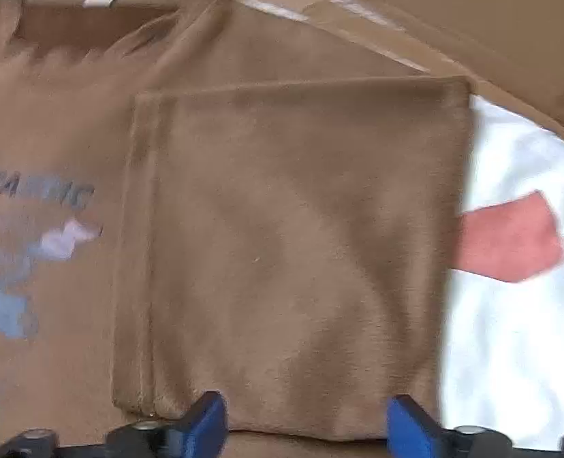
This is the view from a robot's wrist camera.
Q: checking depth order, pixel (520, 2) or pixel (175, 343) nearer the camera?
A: pixel (175, 343)
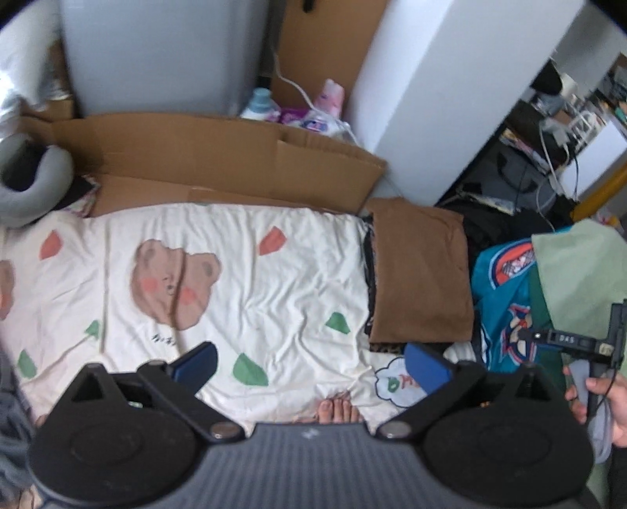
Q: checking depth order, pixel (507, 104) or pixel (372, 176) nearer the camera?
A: pixel (507, 104)
